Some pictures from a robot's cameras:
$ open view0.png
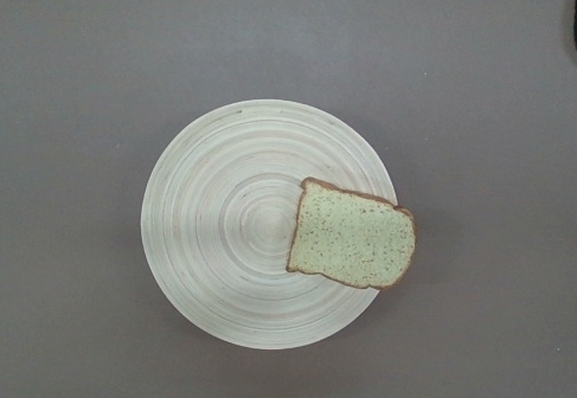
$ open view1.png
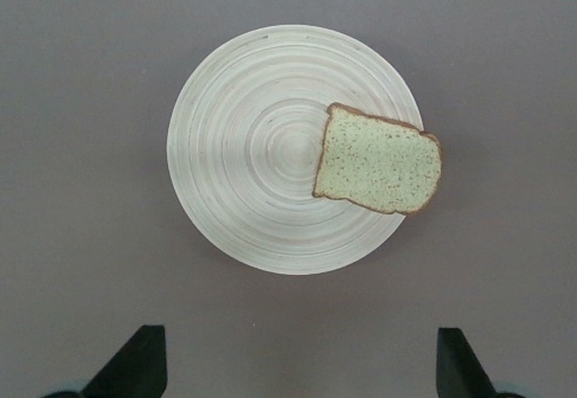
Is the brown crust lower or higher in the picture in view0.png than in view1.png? lower
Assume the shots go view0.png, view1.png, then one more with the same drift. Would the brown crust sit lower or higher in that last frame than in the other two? higher
